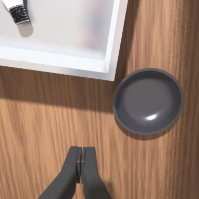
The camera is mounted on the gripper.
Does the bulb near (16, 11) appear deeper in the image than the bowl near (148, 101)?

no

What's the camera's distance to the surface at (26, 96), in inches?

Approximately 11.4 in.

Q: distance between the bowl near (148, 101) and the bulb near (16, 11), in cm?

About 18.1 cm.

